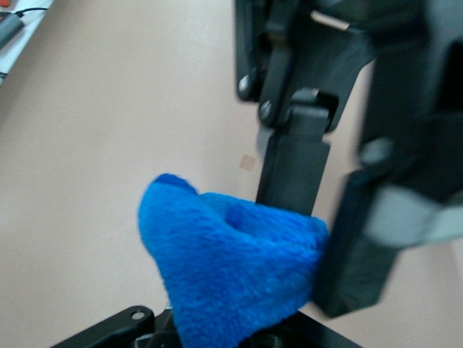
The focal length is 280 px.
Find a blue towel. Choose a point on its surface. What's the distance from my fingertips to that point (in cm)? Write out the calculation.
Where the fingertips would meet: pixel (216, 283), depth ≈ 16.4 cm
Blue towel: pixel (236, 260), depth ≈ 7.8 cm
Ahead = object depth - fingertip depth = 7.8 - 16.4 = -8.6 cm
Right of the fingertips ≈ 1.1 cm
Down from the fingertips ≈ -3.9 cm
Total distance = √(ahead² + right² + down²) = √((-8.6)² + 1.1² + (-3.9)²) = 9.5 cm
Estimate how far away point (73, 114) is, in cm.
50.8
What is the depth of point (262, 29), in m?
0.117
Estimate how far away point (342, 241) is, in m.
0.079
